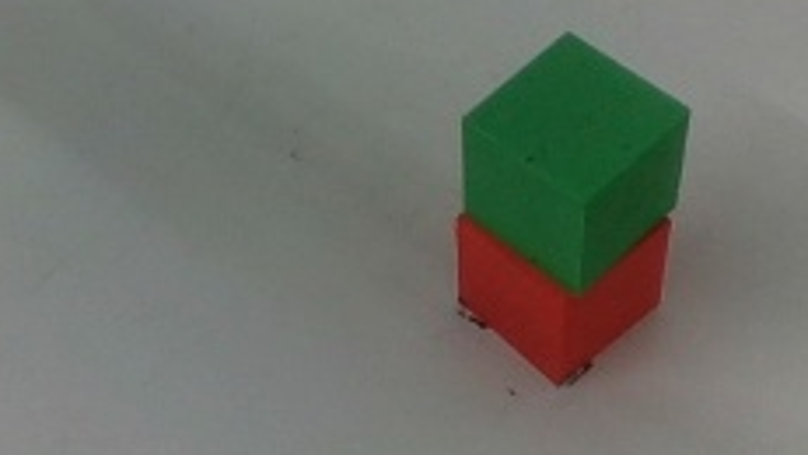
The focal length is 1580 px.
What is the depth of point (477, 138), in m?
0.474
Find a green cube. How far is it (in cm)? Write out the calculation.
Pixel: (571, 141)
Endpoints: (499, 233), (647, 85)
Size in pixels = √((647 − 499)² + (233 − 85)²) = 209 px
True size ≈ 6.5 cm
Distance from the camera = focal length × true size / size in pixels = 1580 × 6.5 / 209 = 49.1 cm
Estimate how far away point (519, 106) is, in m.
0.473
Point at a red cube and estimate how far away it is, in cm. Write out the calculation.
Pixel: (550, 320)
Endpoints: (458, 298), (658, 301)
Size in pixels = √((658 − 458)² + (301 − 298)²) = 200 px
True size ≈ 6.7 cm
Distance from the camera = focal length × true size / size in pixels = 1580 × 6.7 / 200 = 52.9 cm
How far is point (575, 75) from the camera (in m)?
0.479
